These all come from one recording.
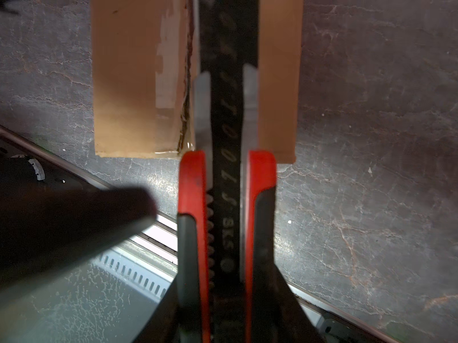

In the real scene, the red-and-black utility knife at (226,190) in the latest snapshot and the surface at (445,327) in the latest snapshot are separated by 42 cm, point to point.
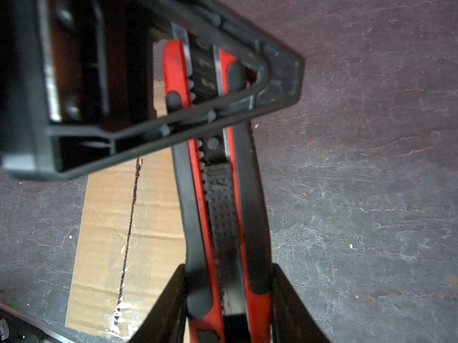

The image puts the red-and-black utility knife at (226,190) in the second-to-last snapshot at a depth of 6 cm.
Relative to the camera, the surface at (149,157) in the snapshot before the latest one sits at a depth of 12 cm.
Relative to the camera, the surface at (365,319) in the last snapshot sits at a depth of 28 cm.
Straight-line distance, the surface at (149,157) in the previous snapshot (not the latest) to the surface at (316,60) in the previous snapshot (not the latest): 25 cm.
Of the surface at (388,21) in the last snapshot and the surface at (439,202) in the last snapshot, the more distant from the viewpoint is the surface at (388,21) in the last snapshot.
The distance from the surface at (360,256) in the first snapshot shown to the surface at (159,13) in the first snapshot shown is 35 cm.
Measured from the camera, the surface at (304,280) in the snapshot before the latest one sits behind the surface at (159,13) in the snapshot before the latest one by 18 cm.
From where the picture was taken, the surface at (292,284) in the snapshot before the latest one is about 30 cm away.
